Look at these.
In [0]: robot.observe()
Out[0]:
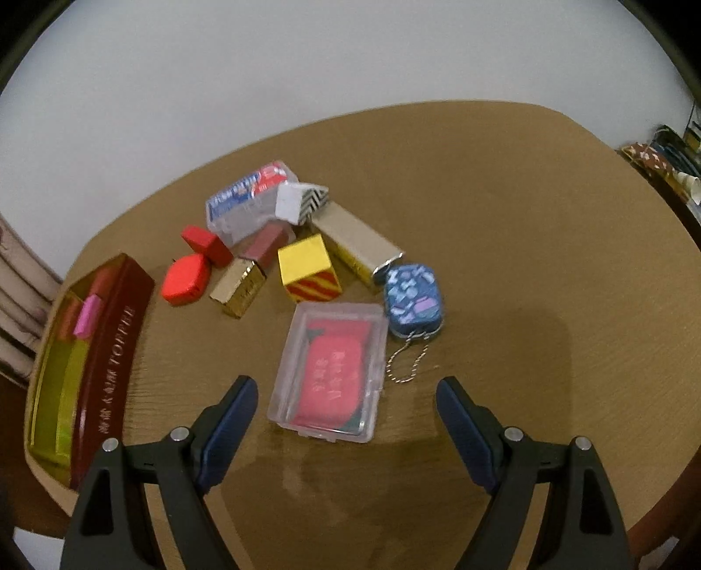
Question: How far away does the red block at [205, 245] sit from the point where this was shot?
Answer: 20.5 centimeters.

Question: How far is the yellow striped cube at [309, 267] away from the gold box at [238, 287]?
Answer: 5.7 centimeters.

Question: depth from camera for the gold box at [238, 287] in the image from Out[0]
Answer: 17.6 centimeters.

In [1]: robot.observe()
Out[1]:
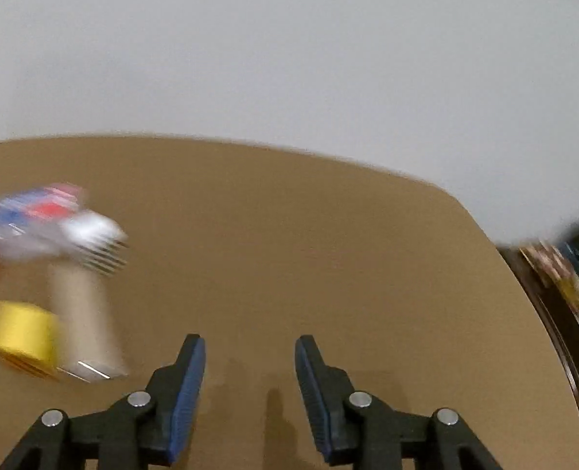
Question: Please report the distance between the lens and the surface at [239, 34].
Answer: 34.1 centimeters.

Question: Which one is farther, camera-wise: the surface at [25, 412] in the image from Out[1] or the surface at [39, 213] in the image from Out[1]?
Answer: The surface at [39, 213] in the image from Out[1].

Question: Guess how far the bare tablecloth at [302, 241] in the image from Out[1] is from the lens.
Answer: 26.7 centimeters.

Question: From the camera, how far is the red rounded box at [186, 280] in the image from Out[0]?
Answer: 19.7 centimeters.

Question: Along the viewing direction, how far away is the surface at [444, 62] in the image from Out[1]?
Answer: 37.7 centimeters.

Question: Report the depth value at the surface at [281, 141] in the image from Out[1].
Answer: 45.1 centimeters.

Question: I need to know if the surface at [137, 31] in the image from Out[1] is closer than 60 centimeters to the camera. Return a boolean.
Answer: True

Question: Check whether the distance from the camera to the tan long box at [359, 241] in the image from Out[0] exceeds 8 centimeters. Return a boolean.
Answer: True

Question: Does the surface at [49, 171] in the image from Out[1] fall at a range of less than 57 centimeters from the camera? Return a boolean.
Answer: True

